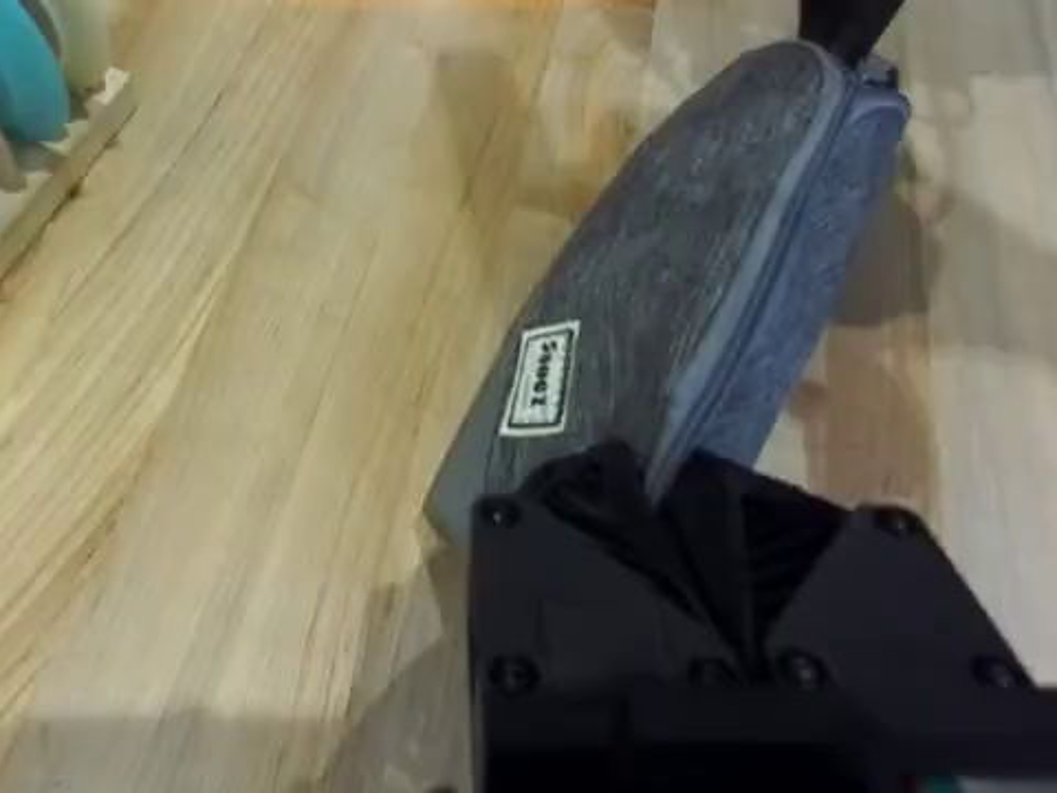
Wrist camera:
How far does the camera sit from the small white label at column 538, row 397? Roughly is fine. Close to 22 cm.
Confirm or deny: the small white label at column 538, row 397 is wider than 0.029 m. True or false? false
